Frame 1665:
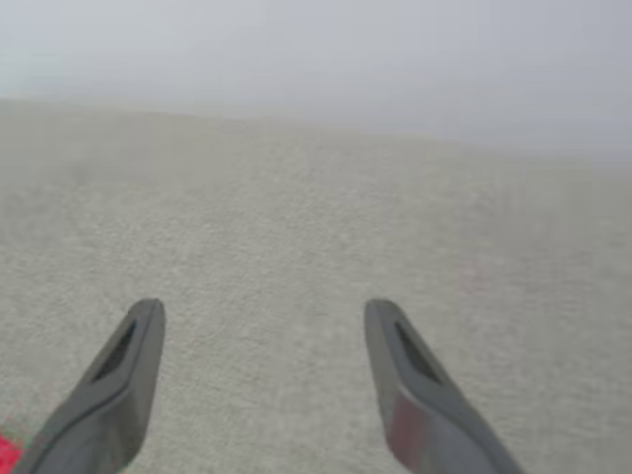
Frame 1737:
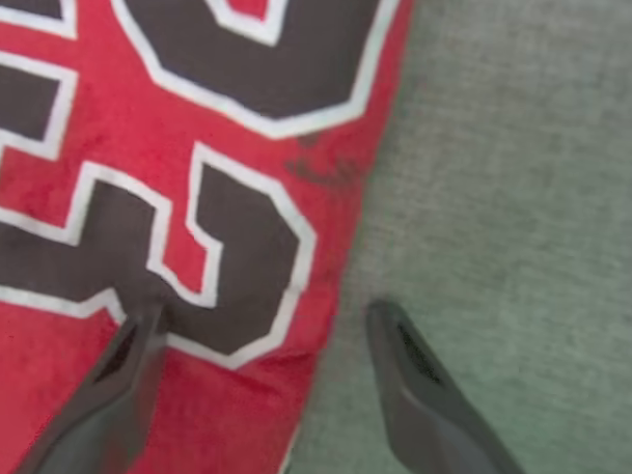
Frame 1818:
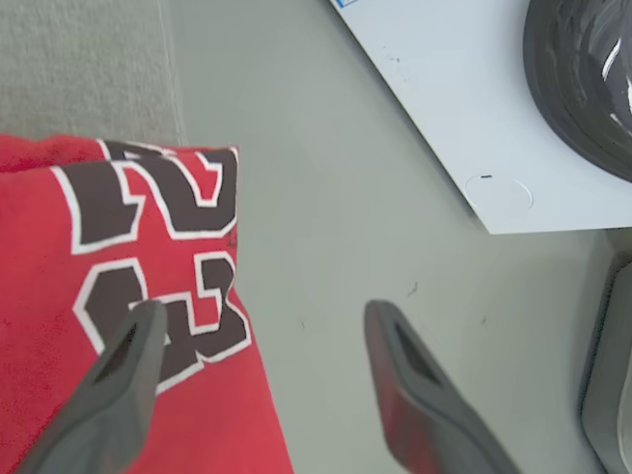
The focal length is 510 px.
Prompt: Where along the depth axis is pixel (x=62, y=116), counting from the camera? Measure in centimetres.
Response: 15.4 cm.

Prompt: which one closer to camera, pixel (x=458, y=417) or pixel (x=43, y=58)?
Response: Pixel (x=458, y=417).

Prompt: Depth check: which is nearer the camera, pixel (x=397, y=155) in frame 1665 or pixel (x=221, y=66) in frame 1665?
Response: Pixel (x=397, y=155) in frame 1665.

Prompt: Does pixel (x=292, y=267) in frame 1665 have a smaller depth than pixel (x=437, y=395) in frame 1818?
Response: No.

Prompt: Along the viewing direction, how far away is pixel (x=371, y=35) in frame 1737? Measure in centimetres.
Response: 8.5 cm.

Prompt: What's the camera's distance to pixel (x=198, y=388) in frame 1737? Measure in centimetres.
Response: 10.3 cm.

